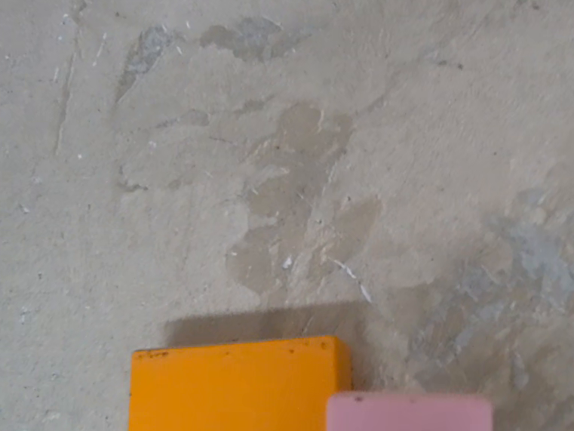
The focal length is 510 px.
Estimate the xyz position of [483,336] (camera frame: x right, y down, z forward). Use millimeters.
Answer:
(53, 30, 126)

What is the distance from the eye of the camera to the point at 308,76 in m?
0.174

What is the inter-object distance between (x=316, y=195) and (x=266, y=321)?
0.039 metres

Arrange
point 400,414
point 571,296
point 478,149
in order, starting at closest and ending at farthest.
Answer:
point 400,414 < point 571,296 < point 478,149

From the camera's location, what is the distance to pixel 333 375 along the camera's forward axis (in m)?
0.124

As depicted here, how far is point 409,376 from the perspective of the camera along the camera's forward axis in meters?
0.130

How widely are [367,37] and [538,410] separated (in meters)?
0.119

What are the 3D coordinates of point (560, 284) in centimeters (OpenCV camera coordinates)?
(7.3, 1.6, 12.4)

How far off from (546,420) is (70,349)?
0.143 metres

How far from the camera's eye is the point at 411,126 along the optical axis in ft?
0.509

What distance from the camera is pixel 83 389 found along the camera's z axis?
0.541 feet

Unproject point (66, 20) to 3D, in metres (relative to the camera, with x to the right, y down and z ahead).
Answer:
(-0.075, -0.063, 0.218)

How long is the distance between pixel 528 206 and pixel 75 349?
0.142m

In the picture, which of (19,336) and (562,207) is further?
(19,336)

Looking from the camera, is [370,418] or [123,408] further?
[123,408]

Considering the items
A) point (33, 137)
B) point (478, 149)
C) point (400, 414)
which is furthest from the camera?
point (33, 137)

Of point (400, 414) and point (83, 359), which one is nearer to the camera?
point (400, 414)

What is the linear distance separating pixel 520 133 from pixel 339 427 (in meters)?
0.101

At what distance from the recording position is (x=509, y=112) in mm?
145

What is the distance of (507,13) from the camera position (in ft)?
0.513

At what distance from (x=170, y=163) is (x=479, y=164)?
0.098m

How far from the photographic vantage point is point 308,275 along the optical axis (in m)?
0.151

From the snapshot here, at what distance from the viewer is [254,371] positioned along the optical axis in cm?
13.1
